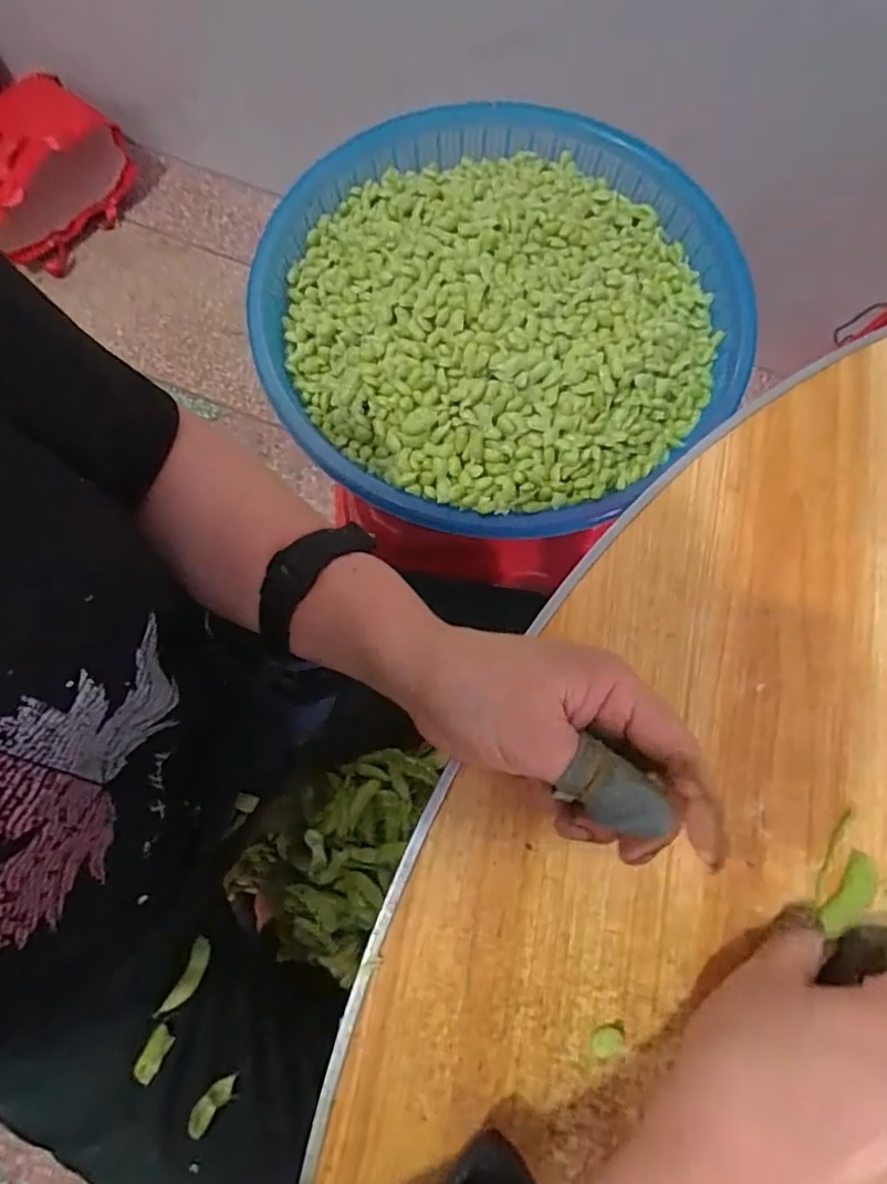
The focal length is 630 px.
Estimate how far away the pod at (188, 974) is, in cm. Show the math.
Endpoints: (203, 936), (157, 1018)
Actual size ≈ 6.7 cm
Size in pixels = √((203 − 157)² + (1018 − 936)²) = 94 px
Distance = focal length × actual size ÷ size in pixels = 630 × 6.7 ÷ 94 = 44.9 cm
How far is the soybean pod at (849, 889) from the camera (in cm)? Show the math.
Endpoints: (872, 860), (827, 938)
Actual size ≈ 4.1 cm
Size in pixels = √((872 − 827)² + (938 − 860)²) = 90 px
Distance = focal length × actual size ÷ size in pixels = 630 × 4.1 ÷ 90 = 28.7 cm
